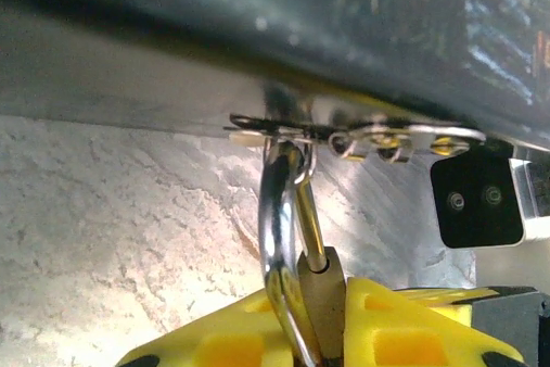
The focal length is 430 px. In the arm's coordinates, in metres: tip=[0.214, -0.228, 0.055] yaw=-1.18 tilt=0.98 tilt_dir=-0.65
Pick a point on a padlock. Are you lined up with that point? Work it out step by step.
Padlock: at (319, 286)
Spot straight below the gripper: (199, 271)
Gap right in the image ≈ -0.005 m (measured in the arm's xy plane; from this camera angle, the point appears right of the landing spot)
Gap up in the image ≈ 0.007 m (measured in the arm's xy plane; from this camera angle, the point appears below the landing spot)
Image right, in the arm's axes = (cos(yaw), sin(yaw)) = (cos(-1.18), sin(-1.18)) = (0.381, -0.925)
Image up, in the arm's axes = (-sin(yaw), cos(yaw)) = (0.925, 0.381)
Move = gap right * image right + gap up * image up = -0.005 * (0.381, -0.925) + 0.007 * (0.925, 0.381) = (0.005, 0.007) m
Target = tip + move = (0.214, -0.228) + (0.005, 0.007) = (0.219, -0.221) m
Length of the move = sqrt(0.005^2 + 0.007^2) = 0.009 m
Lined up (within 0.02 m)? 0.009 < 0.02, so yes
